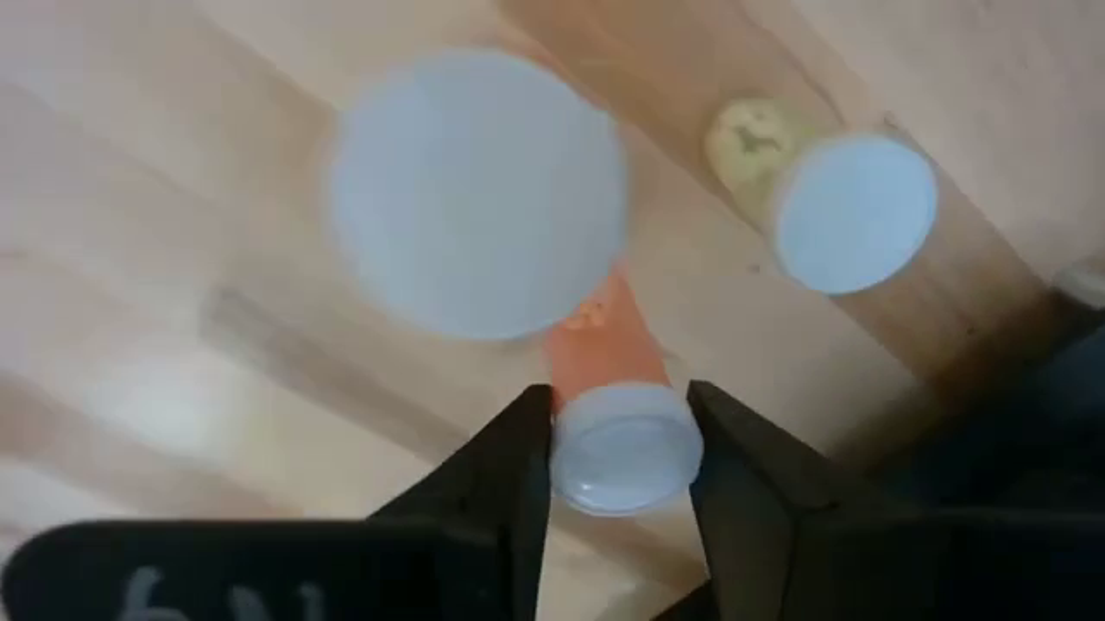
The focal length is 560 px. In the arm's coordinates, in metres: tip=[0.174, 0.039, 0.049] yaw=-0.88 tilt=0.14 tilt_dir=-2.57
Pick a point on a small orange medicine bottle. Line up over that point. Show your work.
Small orange medicine bottle: pixel (596, 337)
Where the gripper would land: (612, 407)
Offset right in the picture ≈ -0.003 m
Offset up in the picture ≈ 0.013 m
Picture right, in the arm's axes = (cos(yaw), sin(yaw)) = (cos(-0.88), sin(-0.88)) = (0.637, -0.771)
Picture up, in the arm's axes = (-sin(yaw), cos(yaw)) = (0.771, 0.637)
Move = offset right × picture right + offset up × picture up = -0.003 × (0.637, -0.771) + 0.013 × (0.771, 0.637) = (0.008, 0.011) m
Target = tip + move = (0.174, 0.039) + (0.008, 0.011) = (0.182, 0.050) m
Length of the move = √(0.008² + 0.011²) = 0.014 m
Lined up before moving (within 0.02 m)? 0.014 < 0.02, so yes
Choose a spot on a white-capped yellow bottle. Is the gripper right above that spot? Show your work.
White-capped yellow bottle: pixel (850, 211)
Where the gripper would land: (612, 407)
Offset right in the picture ≈ 0.037 m
Offset up in the picture ≈ 0.039 m
Picture right, in the arm's axes = (cos(yaw), sin(yaw)) = (cos(-0.88), sin(-0.88)) = (0.637, -0.771)
Picture up, in the arm's axes = (-sin(yaw), cos(yaw)) = (0.771, 0.637)
Move = offset right × picture right + offset up × picture up = 0.037 × (0.637, -0.771) + 0.039 × (0.771, 0.637) = (0.054, -0.004) m
Target = tip + move = (0.174, 0.039) + (0.054, -0.004) = (0.228, 0.035) m
Length of the move = √(0.054² + (-0.004)²) = 0.054 m
Lined up (within 0.02 m)? 0.054 ≥ 0.02, so no
